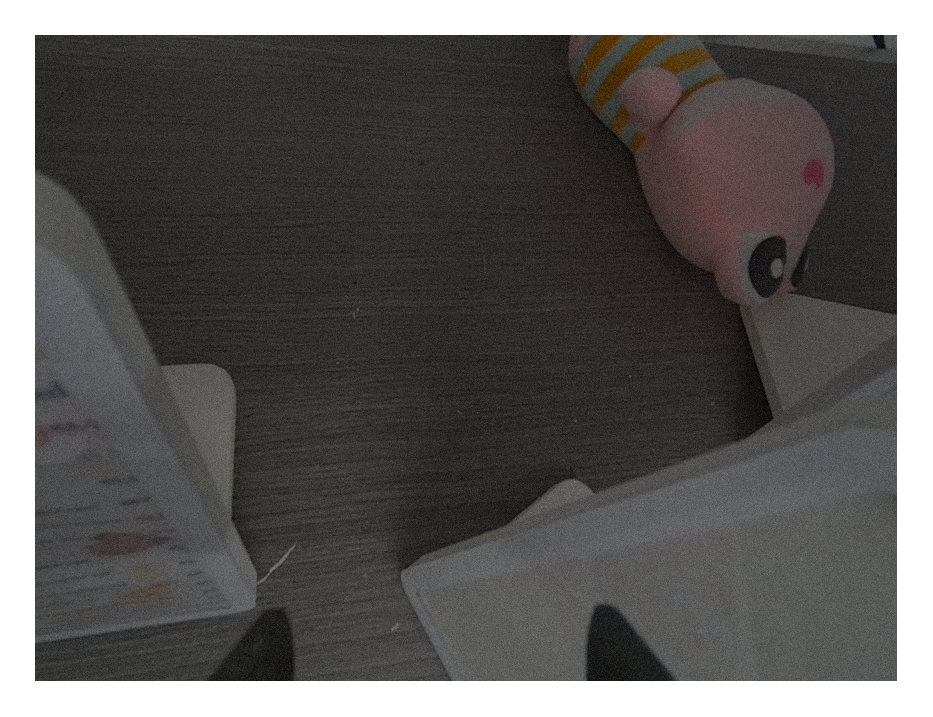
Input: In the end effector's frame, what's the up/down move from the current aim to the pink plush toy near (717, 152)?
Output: up by 4.4 centimetres
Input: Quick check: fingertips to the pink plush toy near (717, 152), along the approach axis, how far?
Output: approximately 22.6 centimetres
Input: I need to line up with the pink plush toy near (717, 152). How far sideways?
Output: right by 14.9 centimetres
